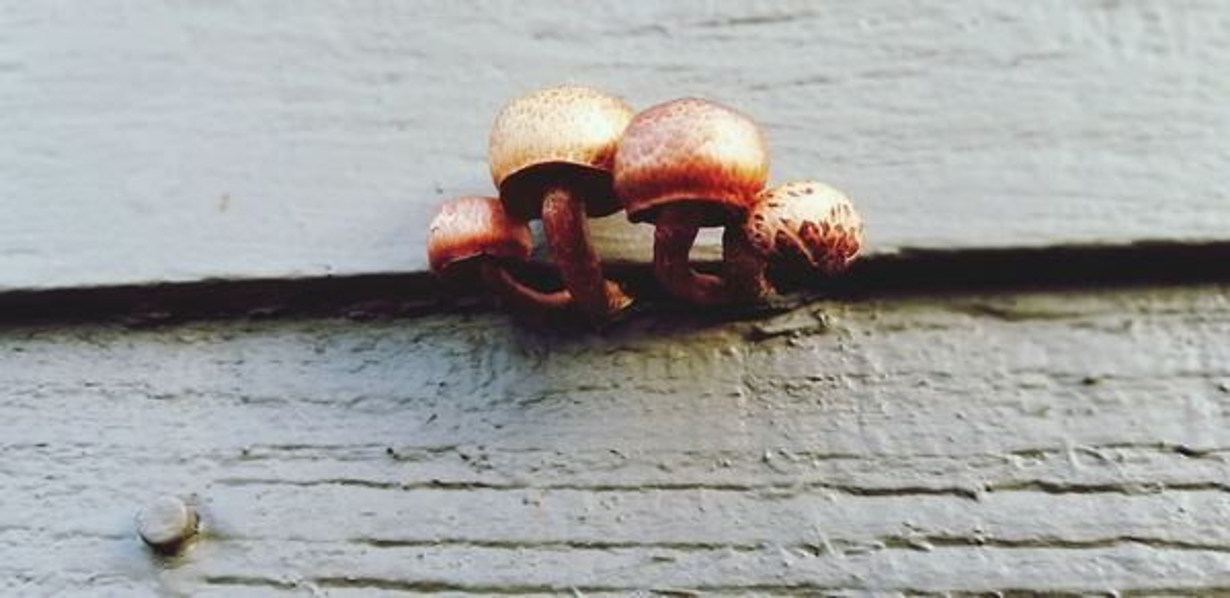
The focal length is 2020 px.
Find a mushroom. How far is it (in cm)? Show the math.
Location: (562, 179)
Edge pixels: (546, 91), (591, 320)
Size in pixels = sqrt((591 - 546)**2 + (320 - 91)**2) = 233 px
Real size ~ 3.0 cm
Distance from the camera = focal length * real size / size in pixels = 2020 * 3.0 / 233 = 26.0 cm
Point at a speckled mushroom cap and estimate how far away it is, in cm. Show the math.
Location: (691, 160)
Edge pixels: (616, 164), (767, 158)
Size in pixels = sqrt((767 - 616)**2 + (164 - 158)**2) = 151 px
Real size ~ 1.9 cm
Distance from the camera = focal length * real size / size in pixels = 2020 * 1.9 / 151 = 25.4 cm
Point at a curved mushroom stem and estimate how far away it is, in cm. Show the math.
Location: (579, 257)
Edge pixels: (550, 189), (605, 320)
Size in pixels = sqrt((605 - 550)**2 + (320 - 189)**2) = 142 px
Real size ~ 1.9 cm
Distance from the camera = focal length * real size / size in pixels = 2020 * 1.9 / 142 = 27.0 cm
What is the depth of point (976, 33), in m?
0.287
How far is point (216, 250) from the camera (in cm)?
28.9
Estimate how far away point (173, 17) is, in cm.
30.7
